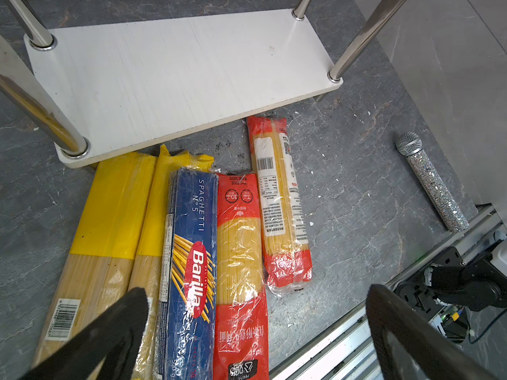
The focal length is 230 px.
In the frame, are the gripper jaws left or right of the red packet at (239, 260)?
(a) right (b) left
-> a
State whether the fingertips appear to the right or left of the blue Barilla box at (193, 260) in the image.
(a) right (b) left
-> a
